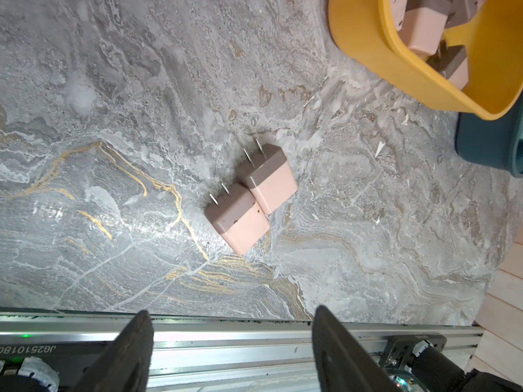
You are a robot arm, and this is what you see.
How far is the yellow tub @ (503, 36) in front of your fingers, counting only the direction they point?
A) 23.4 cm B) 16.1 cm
A) 23.4 cm
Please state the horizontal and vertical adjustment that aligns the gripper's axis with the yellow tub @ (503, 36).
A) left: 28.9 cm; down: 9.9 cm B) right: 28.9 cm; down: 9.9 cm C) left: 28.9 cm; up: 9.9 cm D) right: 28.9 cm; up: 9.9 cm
D) right: 28.9 cm; up: 9.9 cm
